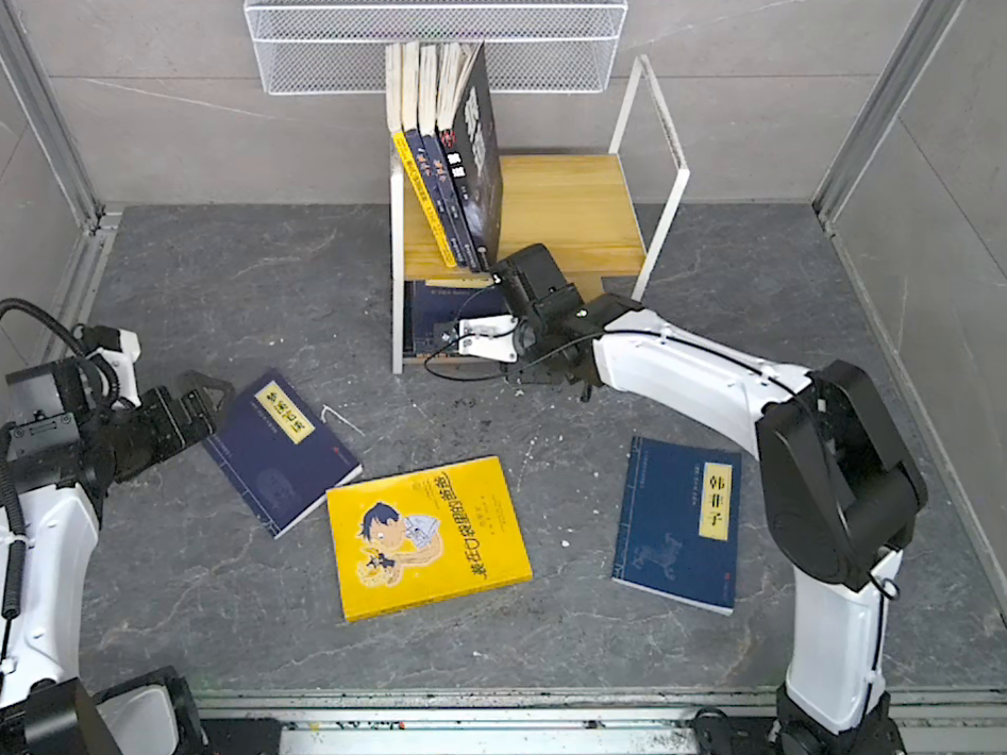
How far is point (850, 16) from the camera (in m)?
1.026
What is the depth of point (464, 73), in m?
0.781
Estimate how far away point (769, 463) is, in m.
0.523
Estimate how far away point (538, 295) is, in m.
0.753
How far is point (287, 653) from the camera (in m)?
0.817
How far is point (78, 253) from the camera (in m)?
1.244
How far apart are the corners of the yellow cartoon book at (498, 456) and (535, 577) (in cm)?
14.4
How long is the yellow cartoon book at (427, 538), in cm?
21.4
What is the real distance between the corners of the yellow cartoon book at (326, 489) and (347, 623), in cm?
14.9
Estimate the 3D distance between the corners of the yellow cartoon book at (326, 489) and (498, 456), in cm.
20.8
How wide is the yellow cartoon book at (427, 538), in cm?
14.5
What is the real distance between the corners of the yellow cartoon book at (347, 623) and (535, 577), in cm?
21.1
